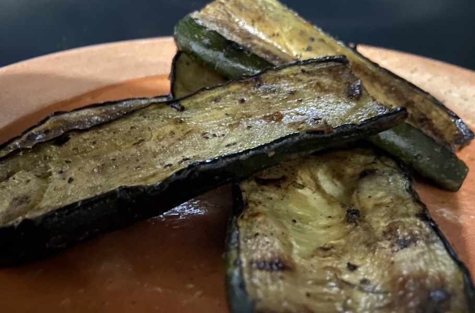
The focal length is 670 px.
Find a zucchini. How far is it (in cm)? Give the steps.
Position in the image: (398, 148)
Edges: (178, 23), (464, 177)
Apparent size = sqrt((464 - 178)^2 + (177 - 23)^2) = 325 px
True size ≈ 11.5 cm
Distance = focal length * true size / apparent size = 670 * 11.5 / 325 = 23.7 cm
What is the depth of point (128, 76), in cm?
29.8
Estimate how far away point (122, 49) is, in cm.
31.7
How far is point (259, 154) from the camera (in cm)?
20.3
